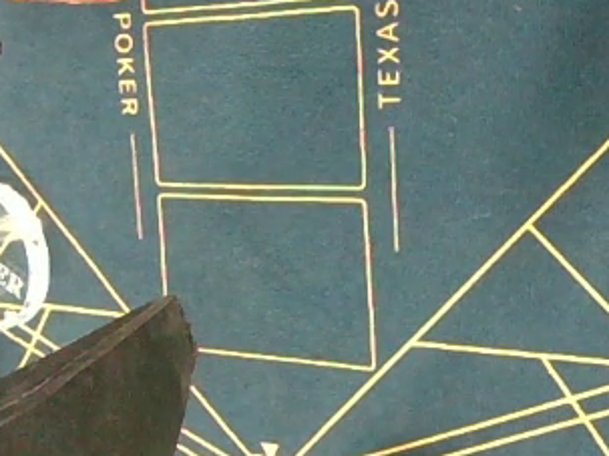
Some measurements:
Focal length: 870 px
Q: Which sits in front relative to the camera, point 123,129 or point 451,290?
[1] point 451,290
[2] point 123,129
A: [1]
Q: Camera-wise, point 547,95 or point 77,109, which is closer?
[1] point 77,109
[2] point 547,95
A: [2]
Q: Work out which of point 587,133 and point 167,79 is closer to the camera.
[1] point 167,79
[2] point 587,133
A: [2]
